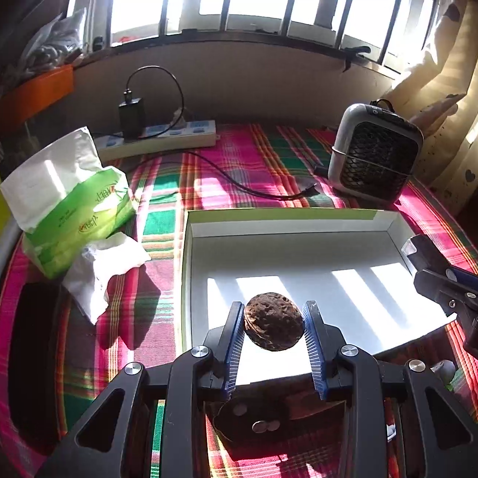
Measured across, the walnut at [274, 322] comes to three centimetres.
Comparing the walnut at [274, 322] with the shallow white box at [341, 259], the object at greater depth is the shallow white box.
